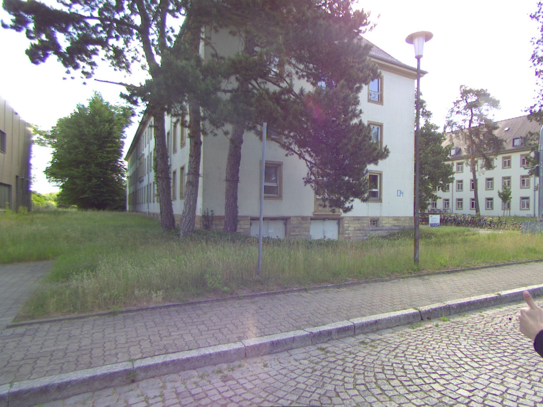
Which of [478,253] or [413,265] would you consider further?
[478,253]

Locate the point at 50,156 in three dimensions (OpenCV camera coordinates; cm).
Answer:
(-3029, -621, 4830)

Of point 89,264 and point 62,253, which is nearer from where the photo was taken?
point 89,264

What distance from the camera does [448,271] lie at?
7.52m

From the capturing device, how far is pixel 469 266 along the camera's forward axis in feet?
26.3

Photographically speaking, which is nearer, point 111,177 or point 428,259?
point 428,259

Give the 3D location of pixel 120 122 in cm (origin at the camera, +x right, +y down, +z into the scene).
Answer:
(-2114, -1089, 4872)

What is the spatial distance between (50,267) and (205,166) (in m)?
11.5

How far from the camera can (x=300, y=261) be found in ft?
24.1

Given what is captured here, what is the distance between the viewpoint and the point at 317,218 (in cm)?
2237

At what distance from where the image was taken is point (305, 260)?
770cm

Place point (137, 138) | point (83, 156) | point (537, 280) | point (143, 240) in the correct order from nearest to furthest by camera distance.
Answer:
point (537, 280) → point (143, 240) → point (83, 156) → point (137, 138)

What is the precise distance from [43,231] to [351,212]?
1731 centimetres

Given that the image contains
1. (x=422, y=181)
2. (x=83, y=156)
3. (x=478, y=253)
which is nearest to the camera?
(x=478, y=253)

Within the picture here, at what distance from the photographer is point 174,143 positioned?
26.6m

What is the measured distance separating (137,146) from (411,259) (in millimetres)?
51374

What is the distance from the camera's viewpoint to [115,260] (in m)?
6.53

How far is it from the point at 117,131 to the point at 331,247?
48.4m

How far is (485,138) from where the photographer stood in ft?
161

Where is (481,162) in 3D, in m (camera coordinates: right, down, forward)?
(33.26, -6.15, 50.69)

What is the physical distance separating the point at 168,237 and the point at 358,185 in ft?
25.6

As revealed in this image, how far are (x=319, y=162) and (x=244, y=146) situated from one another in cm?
864

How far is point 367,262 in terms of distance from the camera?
25.4 ft
